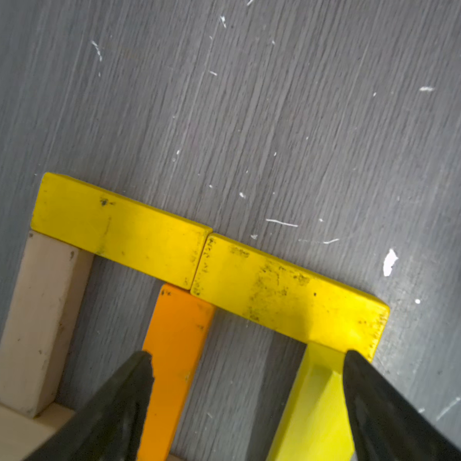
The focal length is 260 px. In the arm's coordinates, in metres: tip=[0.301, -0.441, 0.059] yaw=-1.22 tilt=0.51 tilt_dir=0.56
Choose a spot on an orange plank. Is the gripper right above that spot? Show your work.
Orange plank: at (176, 339)
Going straight down, the gripper lands at: (249, 326)
Offset right in the picture ≈ -0.034 m
Offset up in the picture ≈ -0.002 m
Picture right, in the arm's axes = (cos(yaw), sin(yaw)) = (cos(-1.22), sin(-1.22)) = (0.344, -0.939)
Picture up, in the arm's axes = (-sin(yaw), cos(yaw)) = (0.939, 0.344)
Move = offset right · picture right + offset up · picture up = -0.034 · (0.344, -0.939) + (-0.002) · (0.939, 0.344) = (-0.014, 0.031) m
Goal = tip + move = (0.301, -0.441) + (-0.014, 0.031) = (0.287, -0.410) m
Length of the move = √((-0.014)² + 0.031²) = 0.034 m
Lined up (within 0.02 m)? 0.034 ≥ 0.02, so no
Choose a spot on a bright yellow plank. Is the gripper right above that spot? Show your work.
Bright yellow plank: at (312, 398)
Going straight down, the gripper lands at: (249, 326)
Offset right in the picture ≈ 0.030 m
Offset up in the picture ≈ -0.023 m
Picture right, in the arm's axes = (cos(yaw), sin(yaw)) = (cos(-1.22), sin(-1.22)) = (0.344, -0.939)
Picture up, in the arm's axes = (-sin(yaw), cos(yaw)) = (0.939, 0.344)
Move = offset right · picture right + offset up · picture up = 0.030 · (0.344, -0.939) + (-0.023) · (0.939, 0.344) = (-0.011, -0.036) m
Goal = tip + move = (0.301, -0.441) + (-0.011, -0.036) = (0.290, -0.477) m
Length of the move = √((-0.011)² + (-0.036)²) = 0.038 m
Lined up (within 0.02 m)? 0.038 ≥ 0.02, so no
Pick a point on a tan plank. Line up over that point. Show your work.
Tan plank: at (41, 319)
Going straight down, the gripper lands at: (249, 326)
Offset right in the picture ≈ -0.105 m
Offset up in the picture ≈ 0.007 m
Picture right, in the arm's axes = (cos(yaw), sin(yaw)) = (cos(-1.22), sin(-1.22)) = (0.344, -0.939)
Picture up, in the arm's axes = (-sin(yaw), cos(yaw)) = (0.939, 0.344)
Move = offset right · picture right + offset up · picture up = -0.105 · (0.344, -0.939) + 0.007 · (0.939, 0.344) = (-0.030, 0.101) m
Goal = tip + move = (0.301, -0.441) + (-0.030, 0.101) = (0.271, -0.340) m
Length of the move = √((-0.030)² + 0.101²) = 0.105 m
Lined up before moving (within 0.02 m)? 0.105 ≥ 0.02, so no
